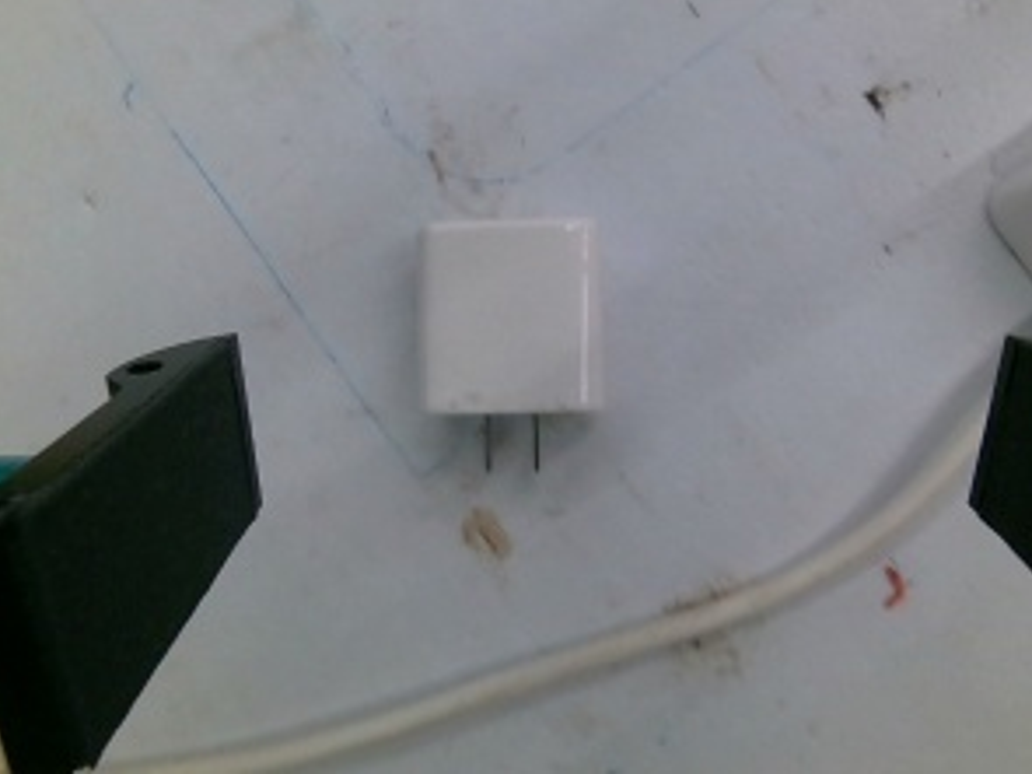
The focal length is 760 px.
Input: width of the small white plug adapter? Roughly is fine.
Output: 4 cm
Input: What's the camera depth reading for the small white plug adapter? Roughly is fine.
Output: 19 cm
